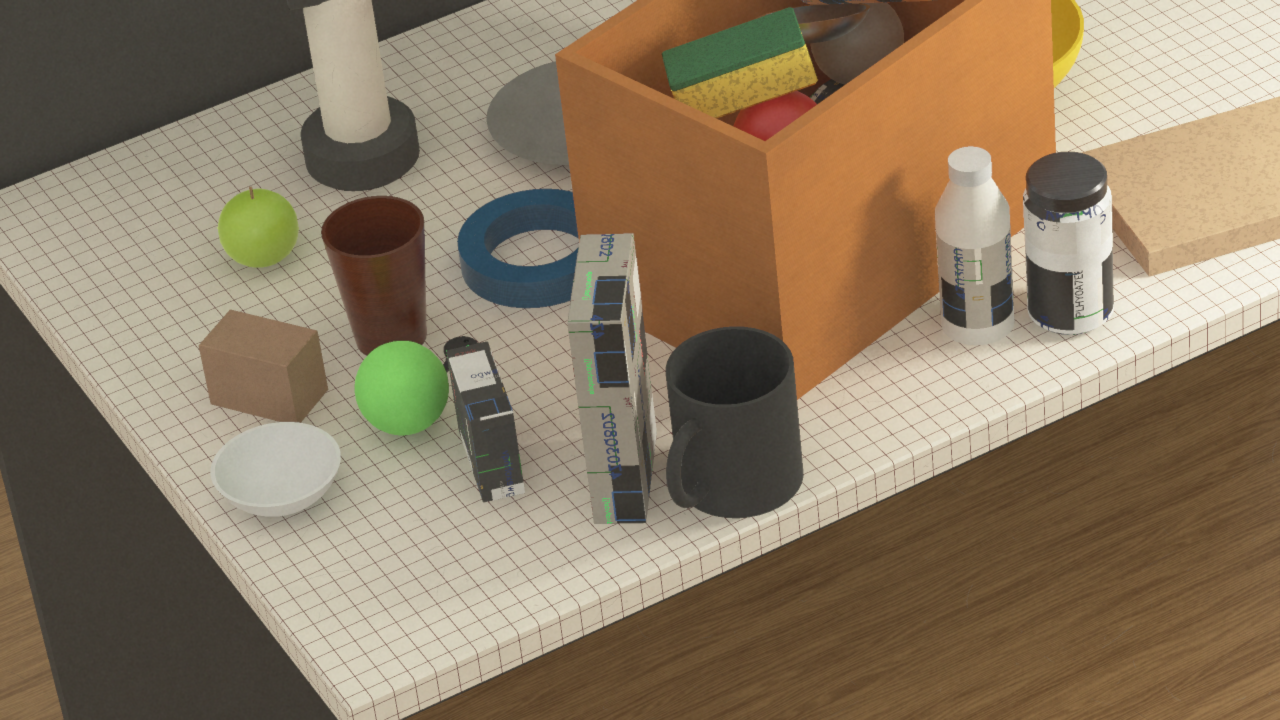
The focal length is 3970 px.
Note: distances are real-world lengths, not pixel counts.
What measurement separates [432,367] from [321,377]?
0.347 feet

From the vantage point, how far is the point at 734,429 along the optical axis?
104.90 inches

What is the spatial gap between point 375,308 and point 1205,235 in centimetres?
60.2

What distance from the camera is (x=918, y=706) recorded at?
11.787 ft

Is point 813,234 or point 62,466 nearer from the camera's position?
point 813,234

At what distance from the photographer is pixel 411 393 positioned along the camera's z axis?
2774mm

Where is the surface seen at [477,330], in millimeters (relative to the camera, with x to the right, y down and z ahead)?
(-119, -22, 2904)

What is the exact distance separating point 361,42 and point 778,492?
53.0 cm

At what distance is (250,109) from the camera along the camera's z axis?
315.5 cm

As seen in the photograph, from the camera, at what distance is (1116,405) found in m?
3.897

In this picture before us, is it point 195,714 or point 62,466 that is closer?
point 62,466

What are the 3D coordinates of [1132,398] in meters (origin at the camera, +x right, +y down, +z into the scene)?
(0.484, 0.038, 3.903)

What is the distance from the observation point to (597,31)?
280.0 centimetres

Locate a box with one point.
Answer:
(612, 378)

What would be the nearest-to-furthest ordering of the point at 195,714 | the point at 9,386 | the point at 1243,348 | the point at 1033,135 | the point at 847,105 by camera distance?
the point at 847,105 < the point at 1033,135 < the point at 9,386 < the point at 195,714 < the point at 1243,348

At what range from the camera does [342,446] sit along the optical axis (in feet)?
9.232

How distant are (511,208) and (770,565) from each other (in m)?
0.870

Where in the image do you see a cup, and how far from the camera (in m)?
(379, 269), 2.823 m

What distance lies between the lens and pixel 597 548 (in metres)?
2.703
